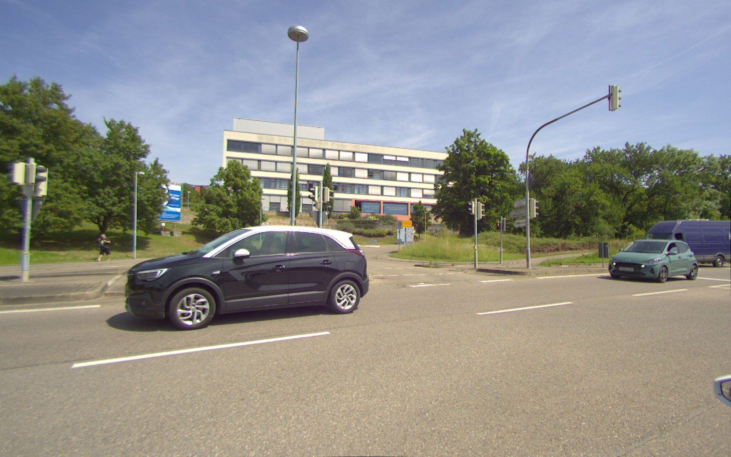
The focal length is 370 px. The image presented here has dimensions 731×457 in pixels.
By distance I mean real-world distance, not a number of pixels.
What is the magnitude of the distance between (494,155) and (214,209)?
32741 millimetres

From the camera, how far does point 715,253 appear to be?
22.9 m

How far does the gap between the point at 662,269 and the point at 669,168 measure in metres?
41.0

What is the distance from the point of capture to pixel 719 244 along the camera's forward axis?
23.0m

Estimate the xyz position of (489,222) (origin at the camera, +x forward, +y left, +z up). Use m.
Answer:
(41.17, -13.35, 0.95)

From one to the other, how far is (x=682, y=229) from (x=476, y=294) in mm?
20979

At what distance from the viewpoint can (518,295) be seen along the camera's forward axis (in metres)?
9.06

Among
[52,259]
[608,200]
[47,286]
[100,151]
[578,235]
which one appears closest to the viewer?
[47,286]

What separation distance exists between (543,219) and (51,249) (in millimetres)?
43573

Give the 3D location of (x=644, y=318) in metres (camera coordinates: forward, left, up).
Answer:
(6.79, -5.01, -1.52)

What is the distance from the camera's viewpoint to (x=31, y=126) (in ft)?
89.2

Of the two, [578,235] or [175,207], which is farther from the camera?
[175,207]

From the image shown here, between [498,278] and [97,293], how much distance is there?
36.9 ft

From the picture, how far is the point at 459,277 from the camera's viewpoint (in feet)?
42.7

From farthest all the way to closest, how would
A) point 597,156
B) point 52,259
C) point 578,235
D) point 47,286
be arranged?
1. point 597,156
2. point 578,235
3. point 52,259
4. point 47,286

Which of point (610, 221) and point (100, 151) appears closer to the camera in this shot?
point (100, 151)

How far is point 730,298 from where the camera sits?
9168 mm

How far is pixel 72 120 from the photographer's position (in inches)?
1179

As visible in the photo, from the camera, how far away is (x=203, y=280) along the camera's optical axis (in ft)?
18.8

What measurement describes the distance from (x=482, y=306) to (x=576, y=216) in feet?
125

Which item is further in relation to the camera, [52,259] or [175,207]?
[175,207]

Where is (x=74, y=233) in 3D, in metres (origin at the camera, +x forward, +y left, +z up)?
(34.78, 27.22, -0.21)

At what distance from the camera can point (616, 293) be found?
9.60 m
